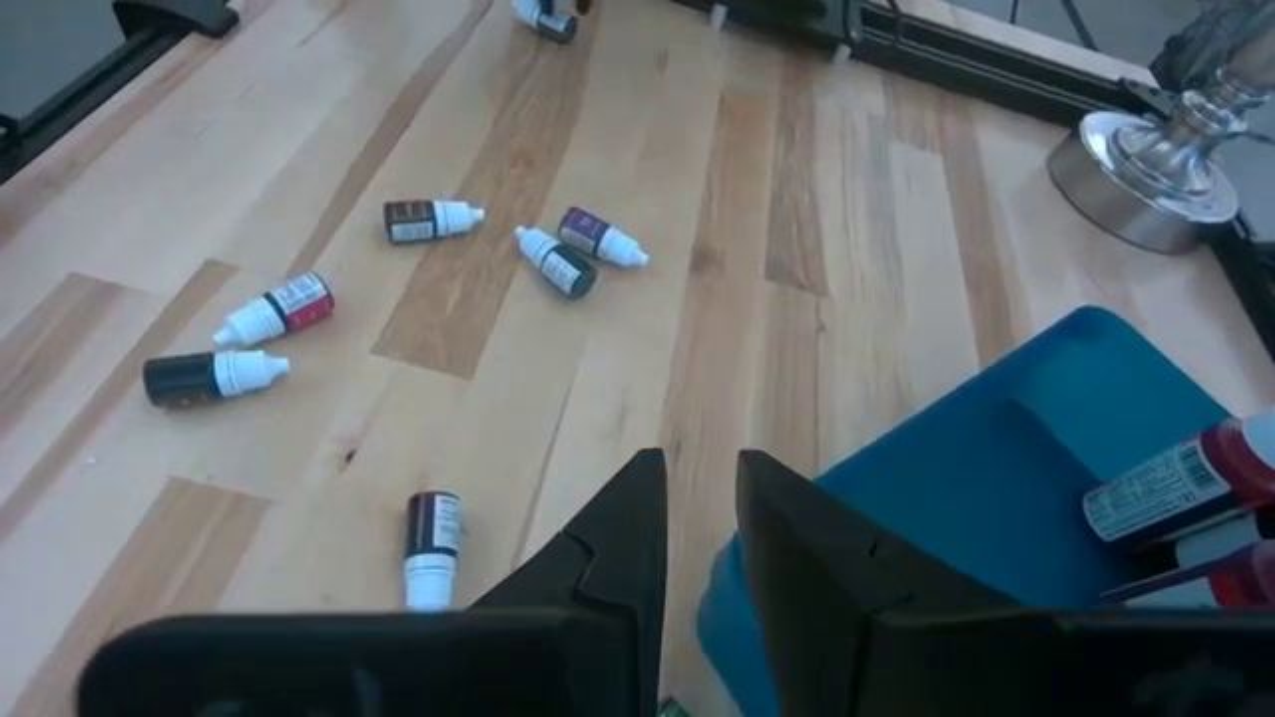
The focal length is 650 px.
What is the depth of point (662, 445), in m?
0.292
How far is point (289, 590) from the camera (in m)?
0.226
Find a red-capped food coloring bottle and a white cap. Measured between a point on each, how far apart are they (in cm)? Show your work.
Red-capped food coloring bottle: at (1206, 480), depth: about 26.4 cm
White cap: at (246, 369), depth: about 25.3 cm
Offset in the image plane: about 39.1 cm
Depth offset = 26.4 - 25.3 = 1.1 cm
Total distance = sqrt(offset in the image plane^2 + depth offset^2) = sqrt(39.1^2 + 1.1^2) = 39.1 cm
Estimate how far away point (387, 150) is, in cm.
36.1
